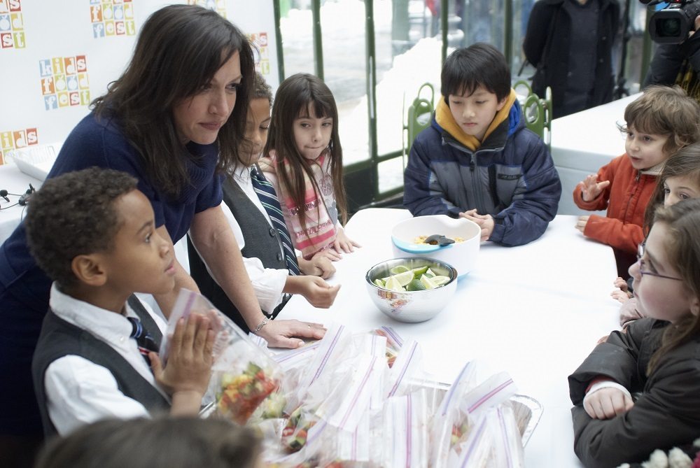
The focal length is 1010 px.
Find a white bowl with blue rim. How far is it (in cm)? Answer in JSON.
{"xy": [438, 250], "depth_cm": 249.7}
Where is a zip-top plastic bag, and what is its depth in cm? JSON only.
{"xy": [230, 360], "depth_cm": 195.9}
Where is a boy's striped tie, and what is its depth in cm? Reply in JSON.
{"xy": [274, 216], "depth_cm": 274.5}
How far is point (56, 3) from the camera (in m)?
3.579
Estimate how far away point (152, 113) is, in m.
2.077
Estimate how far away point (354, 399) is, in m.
1.921
